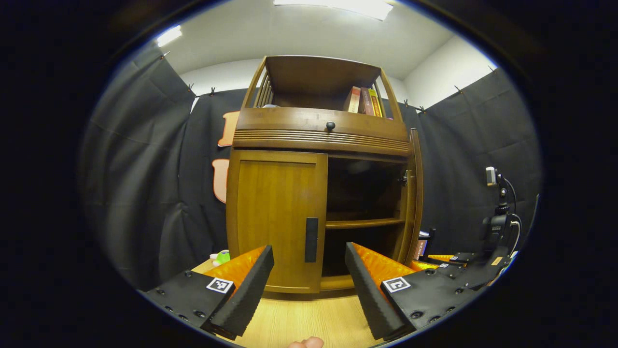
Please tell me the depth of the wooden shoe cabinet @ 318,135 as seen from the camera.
The wooden shoe cabinet @ 318,135 appears at a camera distance of 427 mm.
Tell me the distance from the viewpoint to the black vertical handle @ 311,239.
The black vertical handle @ 311,239 has a depth from the camera of 364 mm.
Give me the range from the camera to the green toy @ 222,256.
Along the camera's viewing axis, the green toy @ 222,256 is 564 mm out.
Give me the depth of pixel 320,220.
In this image, the depth of pixel 320,220 is roughly 400 mm.
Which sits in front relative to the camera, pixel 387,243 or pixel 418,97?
Pixel 387,243 and pixel 418,97 differ in depth, and the closer of them is pixel 387,243.
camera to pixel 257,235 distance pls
Pixel 257,235 has a depth from the camera of 384 mm.
